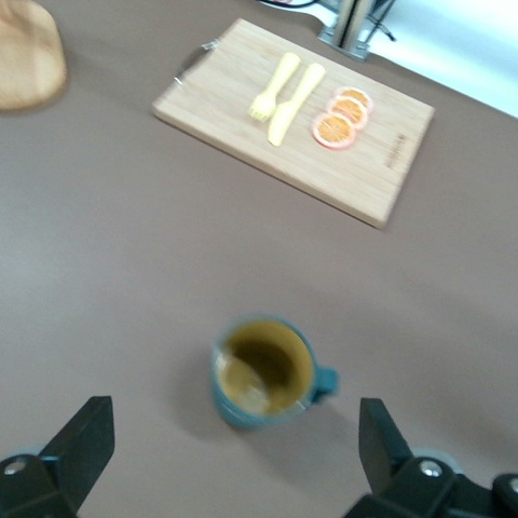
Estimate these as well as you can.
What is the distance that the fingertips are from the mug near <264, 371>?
250 millimeters

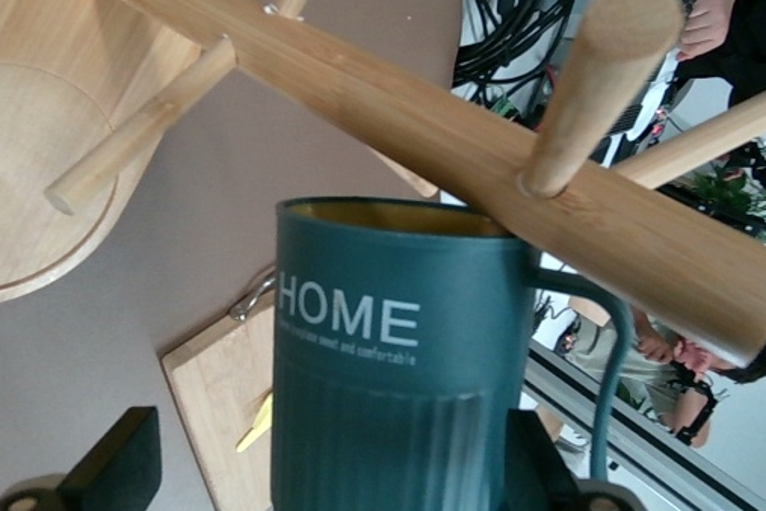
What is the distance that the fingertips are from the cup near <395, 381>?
32 millimeters

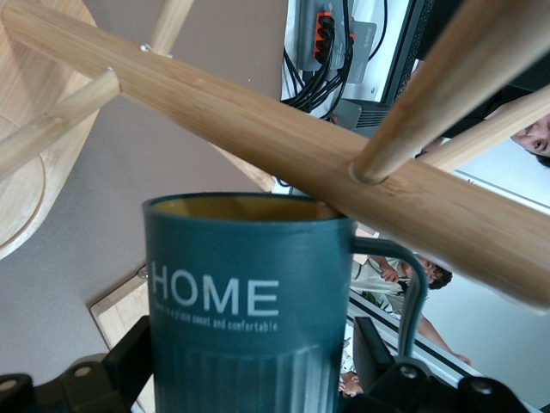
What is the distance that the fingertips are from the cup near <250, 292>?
80 millimeters

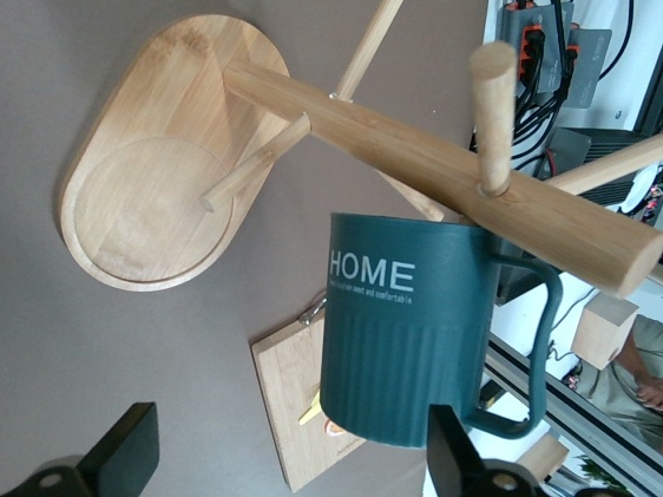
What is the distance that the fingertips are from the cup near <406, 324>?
61 millimeters

